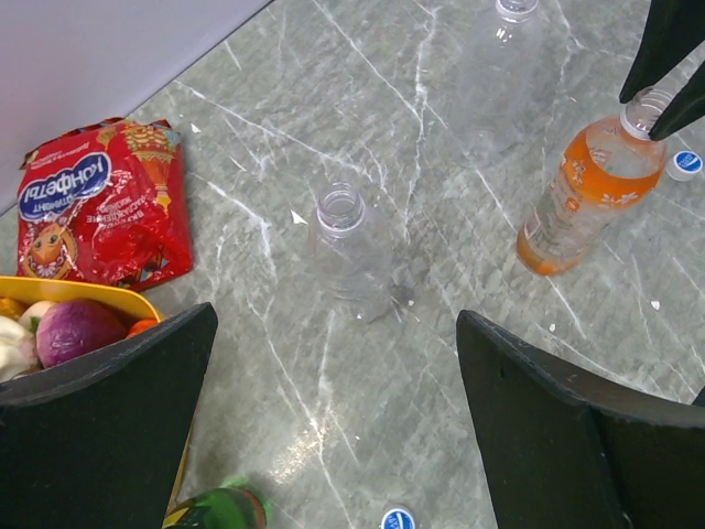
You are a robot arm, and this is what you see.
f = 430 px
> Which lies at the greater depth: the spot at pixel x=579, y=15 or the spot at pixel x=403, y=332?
spot at pixel x=579, y=15
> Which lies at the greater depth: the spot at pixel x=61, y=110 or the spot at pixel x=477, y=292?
spot at pixel x=61, y=110
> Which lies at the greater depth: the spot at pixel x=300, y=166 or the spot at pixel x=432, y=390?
spot at pixel x=300, y=166
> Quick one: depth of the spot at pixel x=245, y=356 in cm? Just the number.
44.6
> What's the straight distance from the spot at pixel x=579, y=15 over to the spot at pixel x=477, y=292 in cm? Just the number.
42.1
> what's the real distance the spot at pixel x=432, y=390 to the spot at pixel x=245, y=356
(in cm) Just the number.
19.3
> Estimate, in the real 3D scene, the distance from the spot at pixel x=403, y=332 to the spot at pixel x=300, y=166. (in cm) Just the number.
23.5
